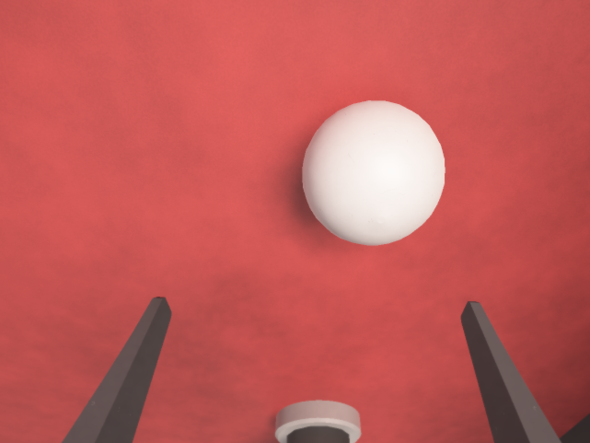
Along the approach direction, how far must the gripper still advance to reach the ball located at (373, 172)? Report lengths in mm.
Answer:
38
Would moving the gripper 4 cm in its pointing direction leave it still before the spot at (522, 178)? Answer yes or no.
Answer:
Yes.
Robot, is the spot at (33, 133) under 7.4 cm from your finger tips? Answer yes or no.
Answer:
No.
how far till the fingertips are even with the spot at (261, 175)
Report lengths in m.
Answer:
0.089
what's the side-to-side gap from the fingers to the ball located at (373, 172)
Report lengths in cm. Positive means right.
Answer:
1.9
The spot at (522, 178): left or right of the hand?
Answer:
right
